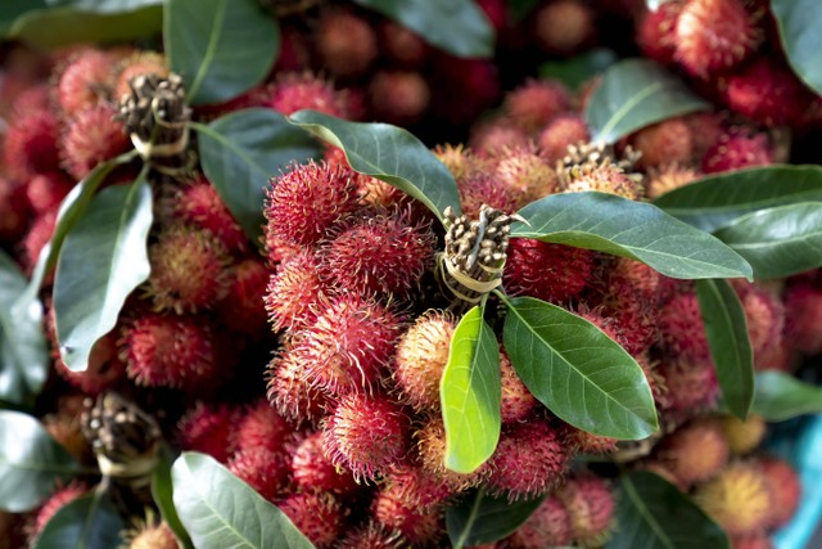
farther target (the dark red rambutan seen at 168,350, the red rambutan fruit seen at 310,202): The dark red rambutan
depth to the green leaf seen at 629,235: 0.520 m
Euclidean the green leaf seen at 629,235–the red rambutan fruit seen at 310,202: 0.142 m
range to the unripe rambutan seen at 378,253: 0.523 m
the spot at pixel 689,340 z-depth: 0.616 m
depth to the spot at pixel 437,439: 0.507 m
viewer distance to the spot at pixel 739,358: 0.596 m
